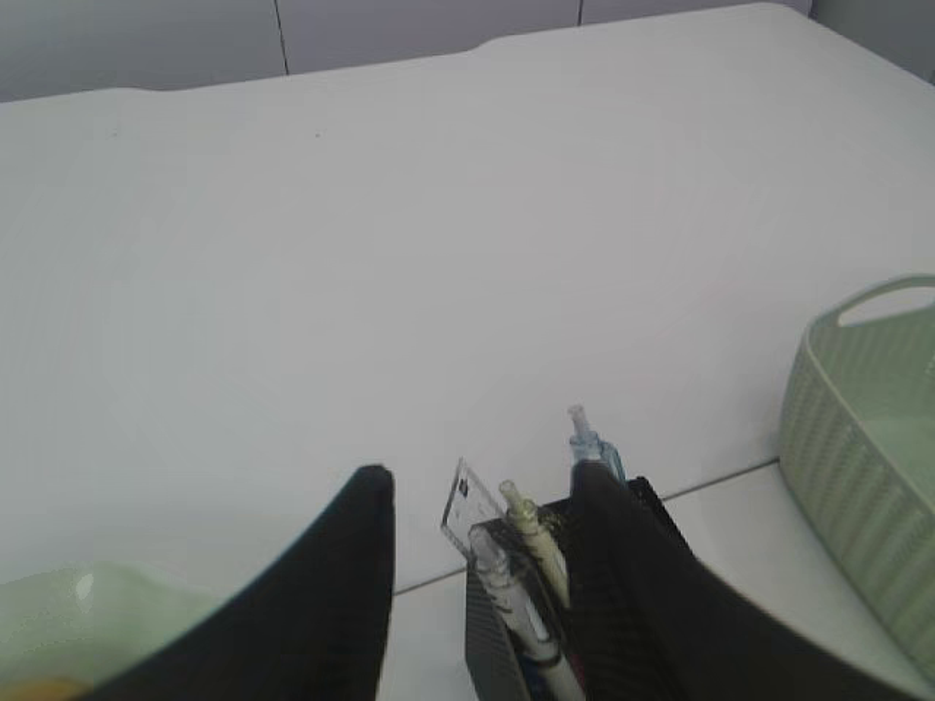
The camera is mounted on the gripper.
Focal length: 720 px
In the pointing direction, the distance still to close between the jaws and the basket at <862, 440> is 7 inches.
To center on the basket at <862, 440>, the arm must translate right.
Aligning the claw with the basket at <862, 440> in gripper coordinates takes 7 inches right and 3 inches down.
